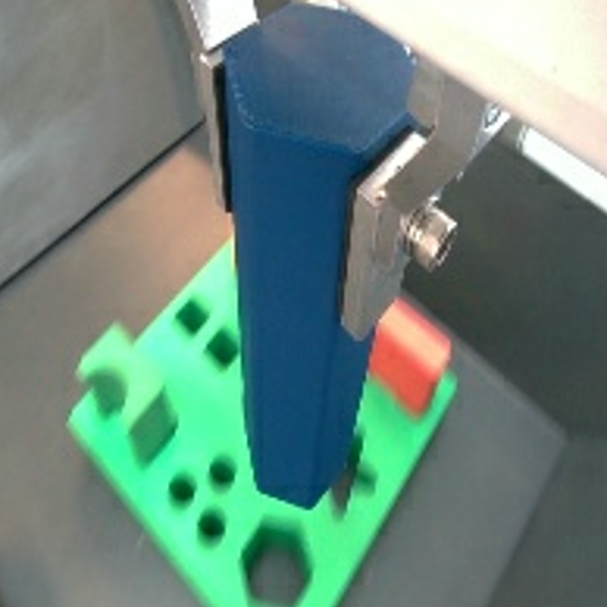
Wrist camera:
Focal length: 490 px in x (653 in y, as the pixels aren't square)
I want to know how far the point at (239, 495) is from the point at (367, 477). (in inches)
4.1 inches

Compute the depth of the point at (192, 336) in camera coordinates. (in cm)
46.5 centimeters

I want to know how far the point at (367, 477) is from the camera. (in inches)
15.3 inches

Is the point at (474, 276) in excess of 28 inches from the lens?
no

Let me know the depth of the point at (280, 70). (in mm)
129 millimeters

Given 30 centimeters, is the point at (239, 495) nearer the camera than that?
no

